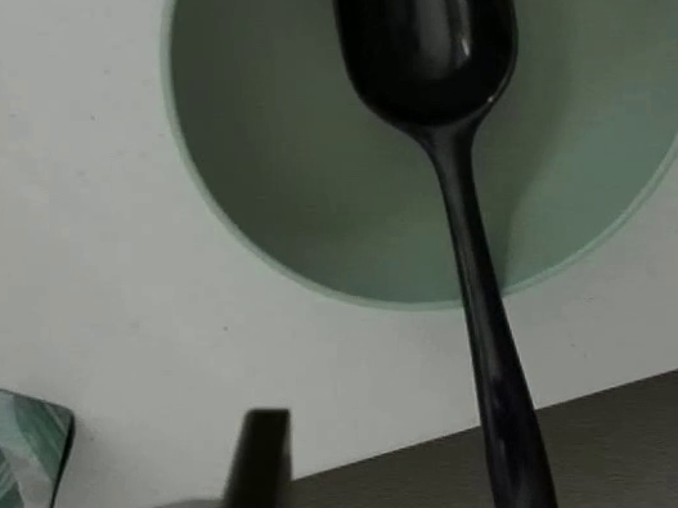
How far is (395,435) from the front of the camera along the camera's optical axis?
16.17 inches

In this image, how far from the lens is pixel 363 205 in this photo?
0.317 m

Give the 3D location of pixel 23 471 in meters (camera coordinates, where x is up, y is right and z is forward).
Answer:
(-0.082, -0.118, 0.352)

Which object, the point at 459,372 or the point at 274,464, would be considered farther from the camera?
the point at 459,372

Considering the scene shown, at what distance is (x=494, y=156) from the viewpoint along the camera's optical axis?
1.063 feet

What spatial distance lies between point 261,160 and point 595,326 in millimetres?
170

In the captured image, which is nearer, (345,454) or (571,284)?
(571,284)

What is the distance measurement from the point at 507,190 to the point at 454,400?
12.0 cm

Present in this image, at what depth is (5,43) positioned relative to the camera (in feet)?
1.047

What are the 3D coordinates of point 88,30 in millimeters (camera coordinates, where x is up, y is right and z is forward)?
(72, -81, 319)

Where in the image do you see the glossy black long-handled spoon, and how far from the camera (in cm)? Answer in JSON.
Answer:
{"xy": [470, 234], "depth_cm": 28.3}

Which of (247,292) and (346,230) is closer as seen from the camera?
(346,230)

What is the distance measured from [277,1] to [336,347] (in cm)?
14.6

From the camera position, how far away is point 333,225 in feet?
0.994

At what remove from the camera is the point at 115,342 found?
37.9 centimetres

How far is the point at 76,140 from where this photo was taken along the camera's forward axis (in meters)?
0.337

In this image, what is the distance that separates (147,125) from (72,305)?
0.266 feet

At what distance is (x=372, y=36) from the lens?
0.921 ft
